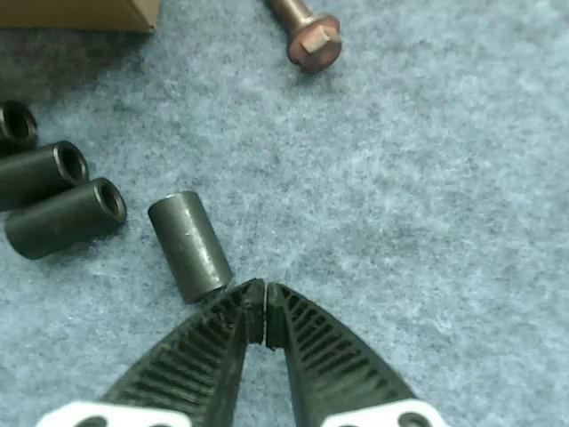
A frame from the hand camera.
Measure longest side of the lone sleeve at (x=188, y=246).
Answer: Roughly 3.5 centimetres at its longest.
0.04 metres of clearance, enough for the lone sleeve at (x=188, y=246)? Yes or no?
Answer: Yes
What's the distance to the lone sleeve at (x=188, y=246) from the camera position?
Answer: Maybe 12.9 centimetres.
